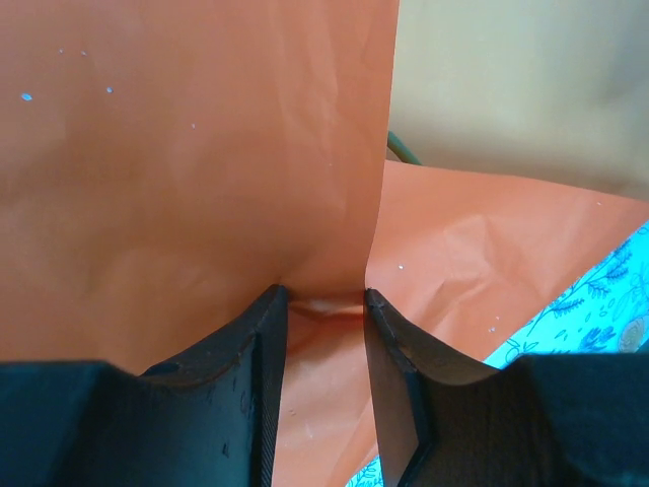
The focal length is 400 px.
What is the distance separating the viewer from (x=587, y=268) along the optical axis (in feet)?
0.661

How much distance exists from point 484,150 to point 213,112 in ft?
0.389

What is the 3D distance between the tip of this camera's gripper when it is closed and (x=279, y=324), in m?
0.025

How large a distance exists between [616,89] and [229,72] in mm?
198

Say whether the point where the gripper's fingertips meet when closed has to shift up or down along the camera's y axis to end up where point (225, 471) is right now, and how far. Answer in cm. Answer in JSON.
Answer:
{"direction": "down", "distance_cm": 2.1}

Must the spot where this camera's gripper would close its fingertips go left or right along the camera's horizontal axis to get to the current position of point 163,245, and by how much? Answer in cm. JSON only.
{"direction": "left", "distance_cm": 5.4}

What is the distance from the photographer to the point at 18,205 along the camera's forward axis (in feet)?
0.374

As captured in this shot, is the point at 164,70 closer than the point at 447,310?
Yes

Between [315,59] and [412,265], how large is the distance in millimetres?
86

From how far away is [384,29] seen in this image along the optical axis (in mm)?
136

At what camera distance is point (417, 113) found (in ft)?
0.524

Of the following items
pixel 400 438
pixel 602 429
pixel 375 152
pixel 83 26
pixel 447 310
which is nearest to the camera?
pixel 602 429

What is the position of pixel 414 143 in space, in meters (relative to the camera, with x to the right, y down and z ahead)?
(0.038, -0.041, 0.162)

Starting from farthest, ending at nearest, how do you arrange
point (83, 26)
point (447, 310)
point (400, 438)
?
point (447, 310) > point (83, 26) > point (400, 438)

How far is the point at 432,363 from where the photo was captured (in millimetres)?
76

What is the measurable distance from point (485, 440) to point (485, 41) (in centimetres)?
17.0

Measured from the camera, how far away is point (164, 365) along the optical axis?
0.256 ft

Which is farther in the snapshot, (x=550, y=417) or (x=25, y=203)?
(x=25, y=203)

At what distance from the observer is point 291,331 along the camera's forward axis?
15.5 cm

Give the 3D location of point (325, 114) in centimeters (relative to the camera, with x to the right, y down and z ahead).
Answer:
(0.2, -4.5, 13.8)

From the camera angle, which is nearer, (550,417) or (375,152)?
(550,417)

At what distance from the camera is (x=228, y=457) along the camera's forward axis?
0.221ft

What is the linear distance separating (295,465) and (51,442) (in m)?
0.157

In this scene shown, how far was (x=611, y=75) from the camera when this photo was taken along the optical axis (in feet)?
0.653

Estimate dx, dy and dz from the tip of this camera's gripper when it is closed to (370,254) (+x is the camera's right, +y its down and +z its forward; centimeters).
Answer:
(1.8, -1.5, 0.5)

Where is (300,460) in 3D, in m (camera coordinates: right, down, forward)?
(-0.008, 0.091, 0.167)

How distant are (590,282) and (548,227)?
75 mm
